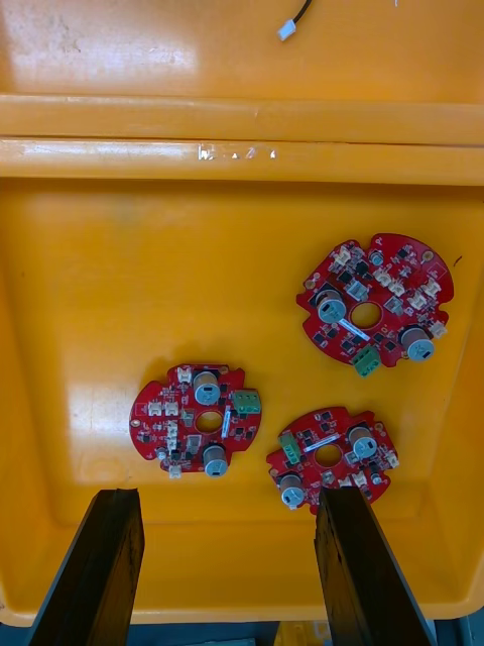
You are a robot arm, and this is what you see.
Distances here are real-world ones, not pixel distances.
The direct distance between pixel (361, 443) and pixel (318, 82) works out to 22.4 centimetres.
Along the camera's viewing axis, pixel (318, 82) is 20.7 centimetres out.
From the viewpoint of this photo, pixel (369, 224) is 23.4 centimetres away.
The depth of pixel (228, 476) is 30.5 centimetres.
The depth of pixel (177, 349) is 26.3 centimetres.
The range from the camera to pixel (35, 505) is 29.5 centimetres.
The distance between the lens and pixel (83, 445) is 29.2 centimetres.
